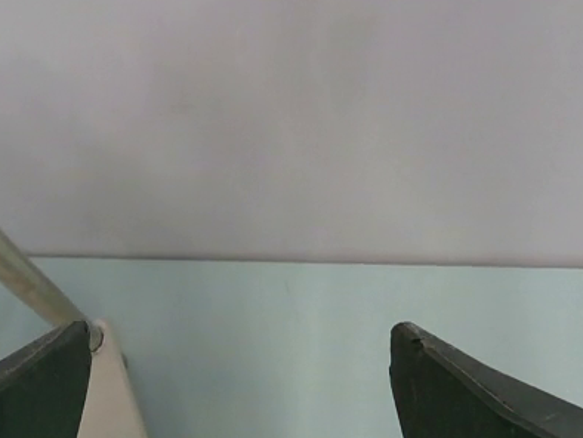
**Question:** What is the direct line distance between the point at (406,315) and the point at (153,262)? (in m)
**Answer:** 0.266

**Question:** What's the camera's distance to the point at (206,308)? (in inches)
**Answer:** 22.6

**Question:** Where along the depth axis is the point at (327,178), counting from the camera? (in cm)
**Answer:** 47.3

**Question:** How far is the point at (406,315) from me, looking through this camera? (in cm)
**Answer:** 55.0

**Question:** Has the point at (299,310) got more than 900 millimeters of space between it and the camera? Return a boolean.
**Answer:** false

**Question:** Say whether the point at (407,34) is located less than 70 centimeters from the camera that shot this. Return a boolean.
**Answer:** true

